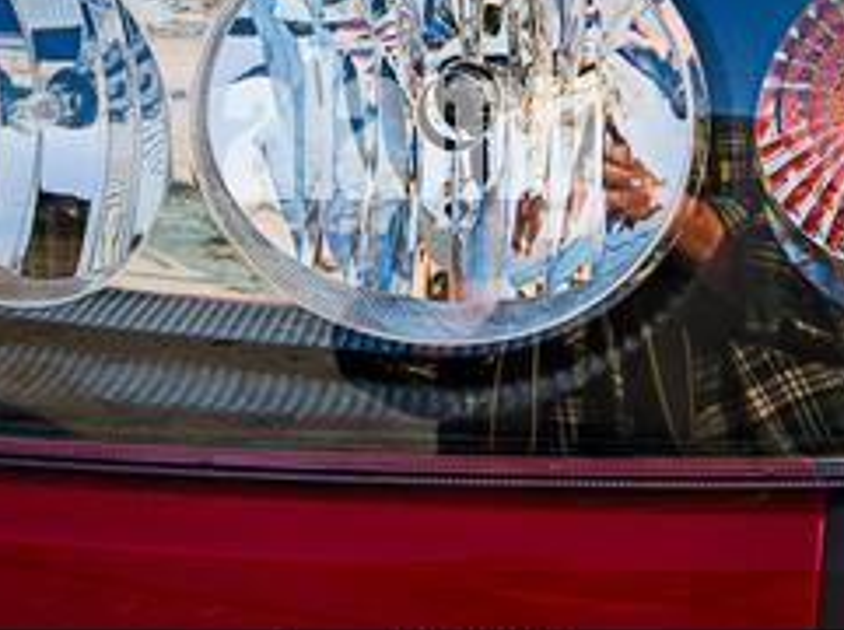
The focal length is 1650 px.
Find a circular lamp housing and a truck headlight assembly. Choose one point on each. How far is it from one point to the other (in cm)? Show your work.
Circular lamp housing: pixel (450, 120), depth ≈ 59.2 cm
Truck headlight assembly: pixel (436, 141), depth ≈ 59.3 cm
Gap in the image plane ≈ 0.9 cm
Depth gap = 59.3 - 59.2 = 0.1 cm
Straight-line distance = √(gap in the image plane² + depth gap²) = √(0.9² + 0.1²) = 0.9 cm
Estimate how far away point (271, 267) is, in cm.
61.8
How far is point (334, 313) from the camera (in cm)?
61.6
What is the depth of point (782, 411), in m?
0.601
